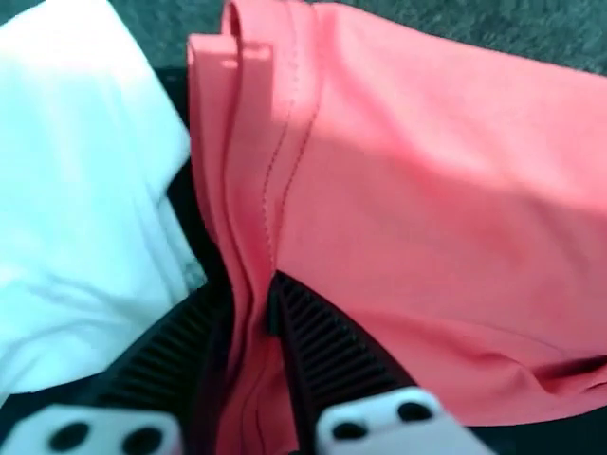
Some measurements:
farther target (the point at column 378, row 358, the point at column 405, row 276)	the point at column 405, row 276
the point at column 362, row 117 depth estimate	11.9 centimetres
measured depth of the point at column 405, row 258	13.4 centimetres
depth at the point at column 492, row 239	13.5 centimetres
